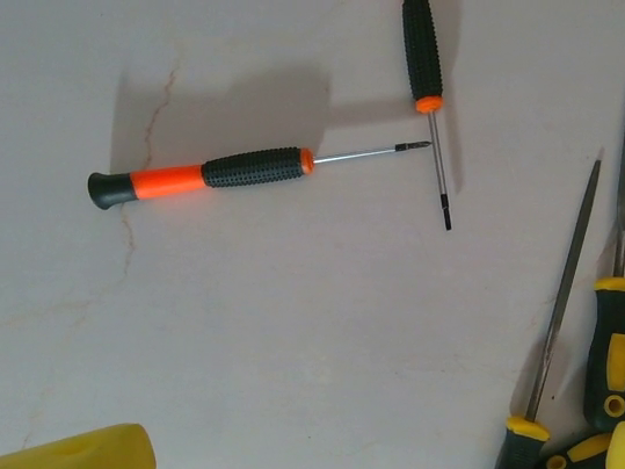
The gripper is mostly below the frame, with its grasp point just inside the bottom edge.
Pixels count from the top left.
<question>How far forward of the tool tip is the small screwdriver @ [271, 165], along the tool axis? [centimetres]</question>
<answer>11.9</answer>
<question>What translation, sideways and vertical only, points the jaws at the small screwdriver @ [271, 165]? [centimetres] Positive means right and down.</question>
<answer>[-4.3, -3.3]</answer>
<question>What's the approach-axis offset to the green handle @ [609, 382] from the fingertips? [centimetres]</question>
<answer>7.2</answer>
<question>Where does the green handle @ [609, 382] sit, left or right, with respect to the gripper?</question>
<answer>right</answer>
